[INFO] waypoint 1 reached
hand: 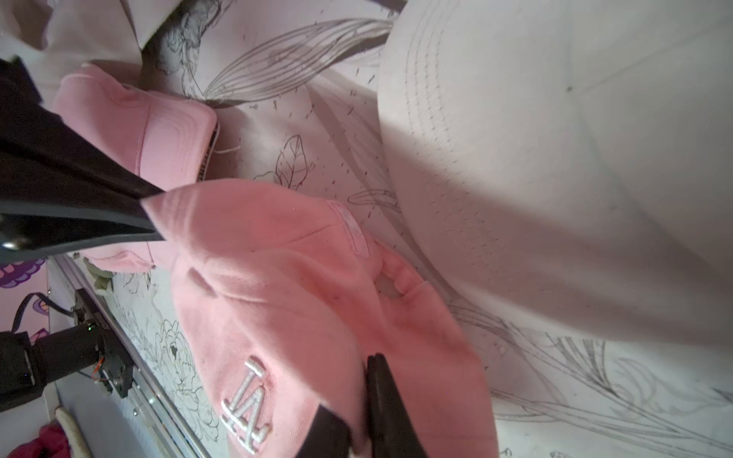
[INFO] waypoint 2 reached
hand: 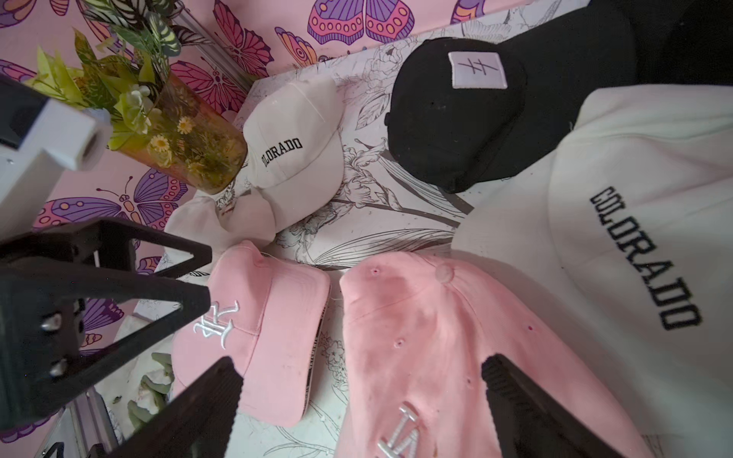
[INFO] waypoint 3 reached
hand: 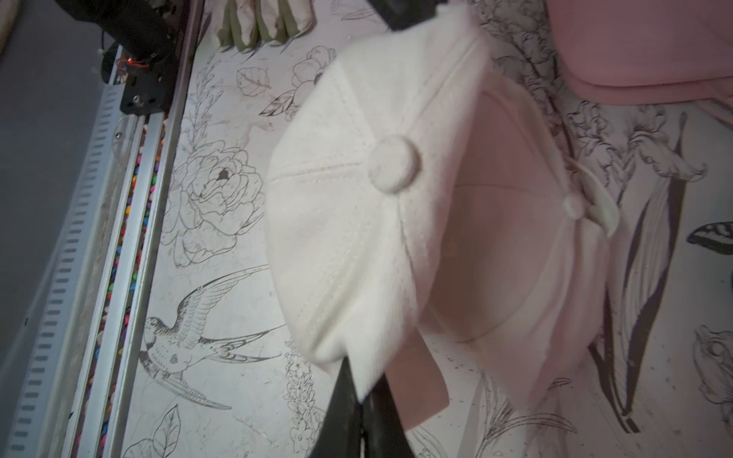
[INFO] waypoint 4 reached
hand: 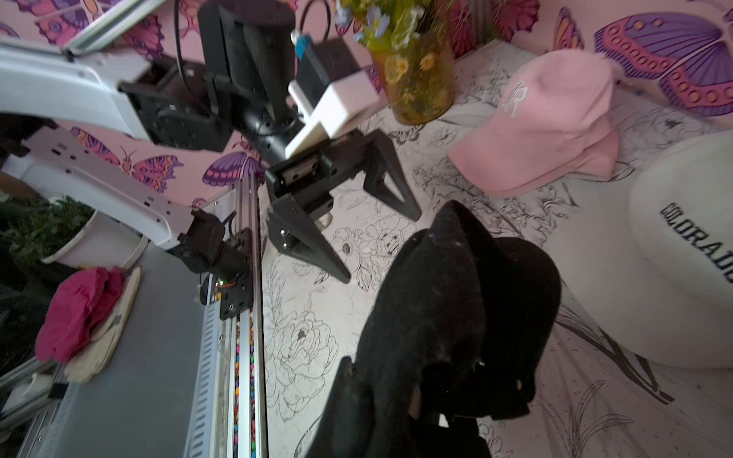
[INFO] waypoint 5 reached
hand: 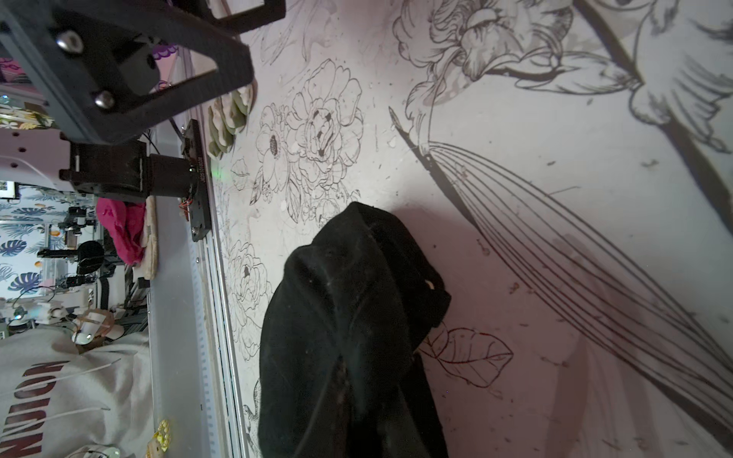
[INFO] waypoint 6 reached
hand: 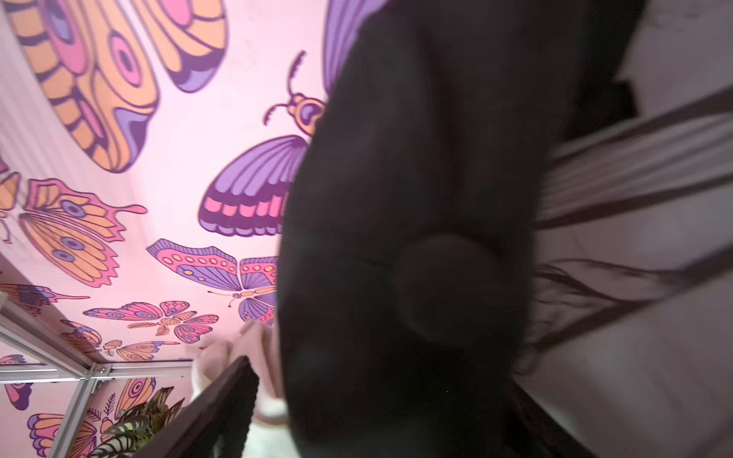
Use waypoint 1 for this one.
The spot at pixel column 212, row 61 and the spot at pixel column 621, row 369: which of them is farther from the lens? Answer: The spot at pixel column 212, row 61
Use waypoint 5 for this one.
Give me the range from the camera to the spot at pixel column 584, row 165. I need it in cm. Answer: 11.1 cm
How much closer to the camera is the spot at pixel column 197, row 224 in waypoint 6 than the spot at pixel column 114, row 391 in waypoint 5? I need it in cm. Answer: 46.7 cm
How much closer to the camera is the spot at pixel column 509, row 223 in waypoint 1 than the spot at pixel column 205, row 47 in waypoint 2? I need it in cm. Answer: 51.3 cm
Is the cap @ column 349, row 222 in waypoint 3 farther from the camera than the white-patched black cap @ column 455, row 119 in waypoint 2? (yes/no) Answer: No
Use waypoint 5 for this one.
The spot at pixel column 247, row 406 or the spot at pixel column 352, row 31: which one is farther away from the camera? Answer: The spot at pixel column 247, row 406
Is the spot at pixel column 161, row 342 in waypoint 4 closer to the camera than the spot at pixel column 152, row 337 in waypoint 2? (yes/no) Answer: No
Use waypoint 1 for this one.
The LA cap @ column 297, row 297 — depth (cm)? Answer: 8.7 cm
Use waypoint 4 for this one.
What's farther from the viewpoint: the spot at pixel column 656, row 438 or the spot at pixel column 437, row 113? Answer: The spot at pixel column 437, row 113
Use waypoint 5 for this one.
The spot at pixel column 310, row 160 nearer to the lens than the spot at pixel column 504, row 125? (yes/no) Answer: No
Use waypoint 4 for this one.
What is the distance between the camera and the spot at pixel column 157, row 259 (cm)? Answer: 71.6 cm
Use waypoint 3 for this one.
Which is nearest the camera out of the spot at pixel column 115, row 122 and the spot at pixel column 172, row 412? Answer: The spot at pixel column 172, row 412
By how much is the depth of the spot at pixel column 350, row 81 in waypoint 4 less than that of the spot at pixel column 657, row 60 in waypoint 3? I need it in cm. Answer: 5.1 cm
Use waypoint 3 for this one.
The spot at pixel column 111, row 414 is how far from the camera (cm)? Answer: 25.4 cm
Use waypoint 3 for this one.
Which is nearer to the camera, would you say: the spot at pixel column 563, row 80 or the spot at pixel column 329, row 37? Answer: The spot at pixel column 563, row 80
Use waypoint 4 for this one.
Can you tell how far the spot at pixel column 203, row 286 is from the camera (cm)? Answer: 56.6 cm
